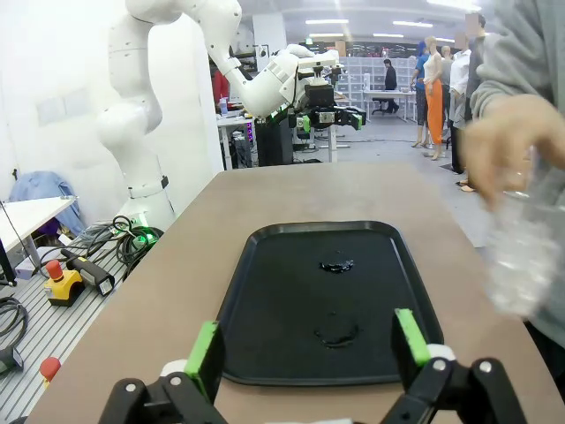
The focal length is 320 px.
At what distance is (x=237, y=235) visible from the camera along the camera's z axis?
1.937ft

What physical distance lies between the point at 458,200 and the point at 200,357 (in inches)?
115.07

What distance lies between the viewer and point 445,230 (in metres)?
0.535

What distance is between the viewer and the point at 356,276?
44.5 cm

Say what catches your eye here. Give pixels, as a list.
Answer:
- cup [521, 244]

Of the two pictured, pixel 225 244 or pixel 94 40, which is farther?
pixel 94 40

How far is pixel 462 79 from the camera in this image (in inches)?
112.91

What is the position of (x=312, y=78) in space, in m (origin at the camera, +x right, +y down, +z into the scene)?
(0.060, -0.295, 0.600)

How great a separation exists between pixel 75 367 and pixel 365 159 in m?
3.779

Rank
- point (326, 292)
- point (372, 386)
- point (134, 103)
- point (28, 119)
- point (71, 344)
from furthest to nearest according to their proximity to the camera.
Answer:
1. point (28, 119)
2. point (134, 103)
3. point (71, 344)
4. point (326, 292)
5. point (372, 386)

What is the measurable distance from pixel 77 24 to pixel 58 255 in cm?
177.1

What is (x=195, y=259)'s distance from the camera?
0.530 metres

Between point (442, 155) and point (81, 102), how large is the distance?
13.057ft

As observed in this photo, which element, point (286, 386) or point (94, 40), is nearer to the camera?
point (286, 386)

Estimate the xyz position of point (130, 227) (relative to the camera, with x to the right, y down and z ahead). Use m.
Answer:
(-0.402, 0.014, 0.765)

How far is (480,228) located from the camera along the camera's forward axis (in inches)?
82.03

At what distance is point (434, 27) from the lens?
4.777m

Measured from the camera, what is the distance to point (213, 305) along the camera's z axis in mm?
421
